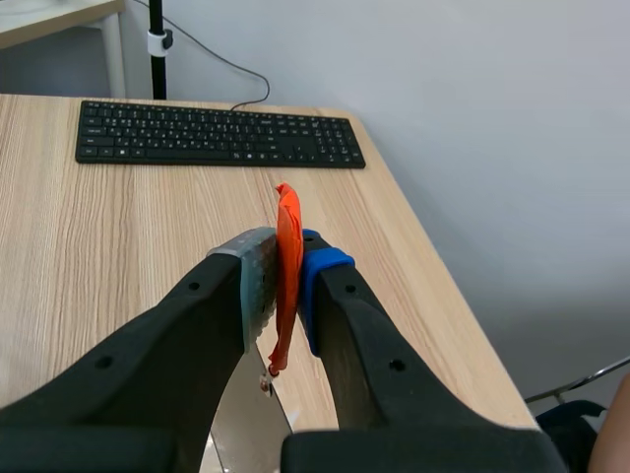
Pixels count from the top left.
Prompt: In three-dimensional space, how far apart are the keyboard located at x=217, y=133 and the point at x=521, y=105?
Response: about 475 mm

Prompt: please estimate depth for the keyboard located at x=217, y=133
Response: about 574 mm

Prompt: Distance of the point at x=459, y=57 relative to the point at x=290, y=421?
Response: about 566 mm

Prompt: Which is closer to where the photo was taken from, the point at x=604, y=327 or the point at x=521, y=105?
Response: the point at x=521, y=105

Prompt: What's the camera's distance to the point at x=290, y=421?
Response: about 360 mm

Prompt: camera to the point at x=33, y=303 distance pls
Response: about 371 mm

Prompt: Is the separation between the point at x=459, y=57 and the camera under 300 mm? Answer yes or no.
Response: no

Prompt: Depth estimate for the point at x=298, y=145, please.
Response: about 610 mm

